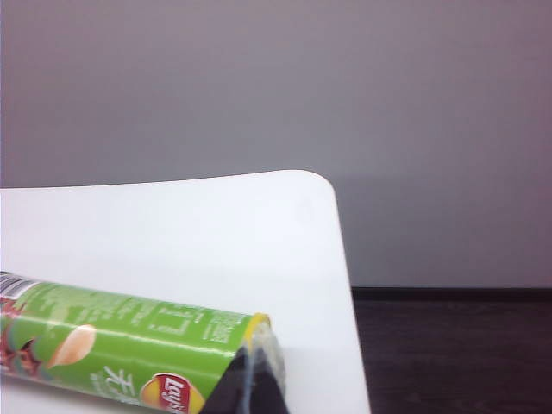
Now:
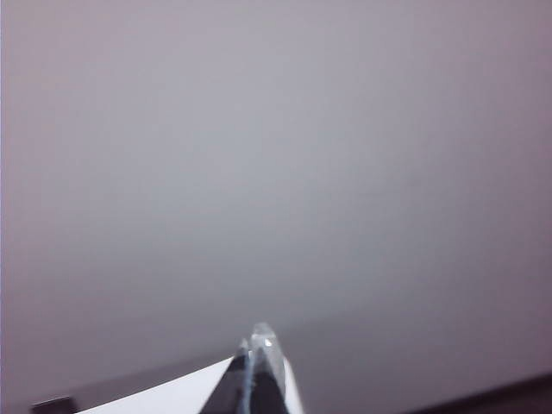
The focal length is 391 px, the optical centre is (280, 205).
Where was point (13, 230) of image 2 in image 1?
out of view
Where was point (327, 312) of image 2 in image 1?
[369, 171]
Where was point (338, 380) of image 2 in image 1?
[360, 239]
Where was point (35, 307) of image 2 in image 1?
[76, 93]
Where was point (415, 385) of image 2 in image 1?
[434, 262]
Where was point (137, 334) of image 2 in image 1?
[175, 146]
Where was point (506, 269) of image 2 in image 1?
out of view
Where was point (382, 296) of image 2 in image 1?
[433, 167]
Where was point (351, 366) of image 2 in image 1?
[377, 229]
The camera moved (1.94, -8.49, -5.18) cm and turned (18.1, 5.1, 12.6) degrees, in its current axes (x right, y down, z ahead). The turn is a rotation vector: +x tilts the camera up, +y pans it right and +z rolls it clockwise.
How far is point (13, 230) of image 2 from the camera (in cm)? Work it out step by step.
In image 1: out of view, so can't triangulate
Depth by eye ~ 74.0 cm
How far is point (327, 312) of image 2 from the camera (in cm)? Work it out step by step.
In image 1: (369, 171)
Lens distortion: small
Corrected for the turn = (369, 171) rotated by (-18.1, -5.1, -12.6) degrees = (338, 280)
Parallax in y = 280 - 312 = -32 px
Pixels from centre = 280 - 205 = 75 px
Depth = (focal length * move down - pixels from centre * move ahead) / parallax = (391 * (-8.49) - 75 * (-5.18)) / (-32) = (-3319.59 - (-388.5)) / (-32) = -2931.09 / (-32) = 91.6 cm
